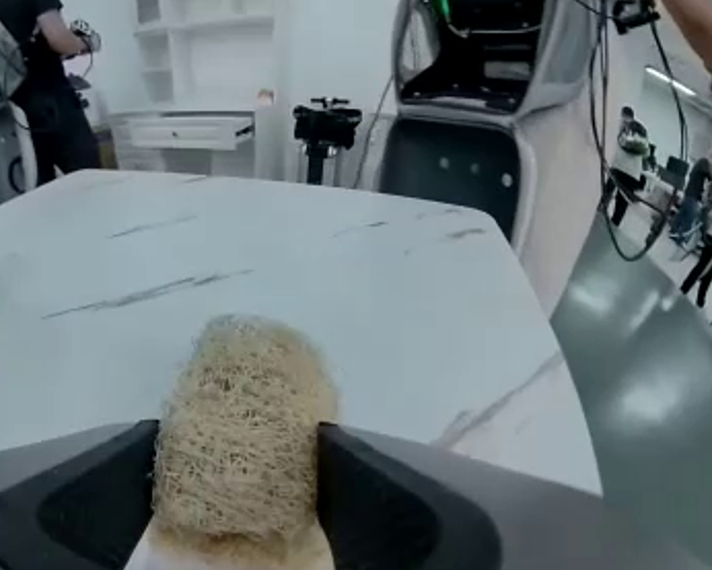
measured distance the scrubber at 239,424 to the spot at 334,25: 208.6 cm.
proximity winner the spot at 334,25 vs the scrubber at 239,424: The scrubber at 239,424.
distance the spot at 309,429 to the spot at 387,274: 17.2 cm.
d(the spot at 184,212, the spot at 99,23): 240.8 cm.
